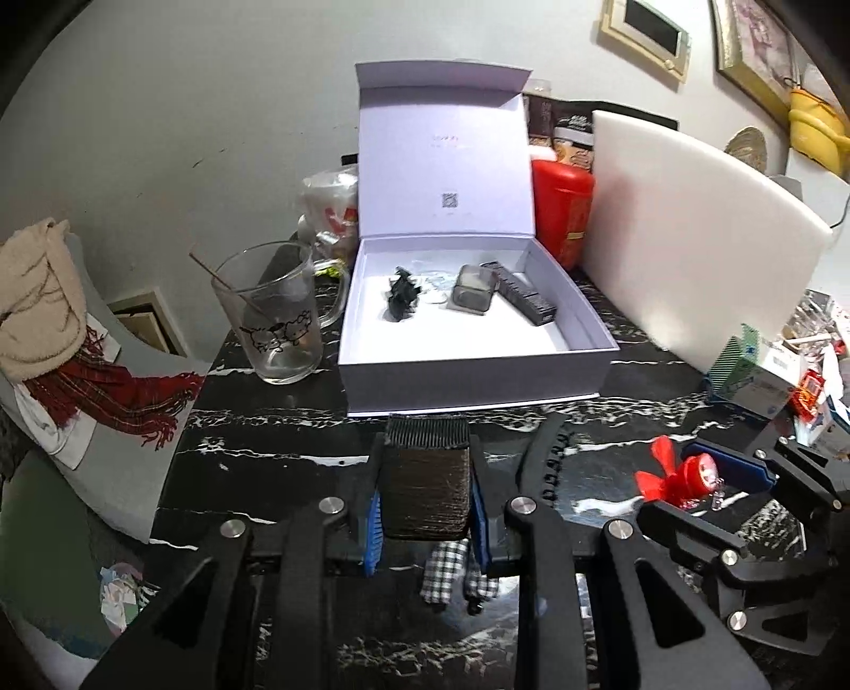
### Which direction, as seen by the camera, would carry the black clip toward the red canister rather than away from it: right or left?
Right.

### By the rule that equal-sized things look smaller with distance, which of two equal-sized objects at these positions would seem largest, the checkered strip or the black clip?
The checkered strip.

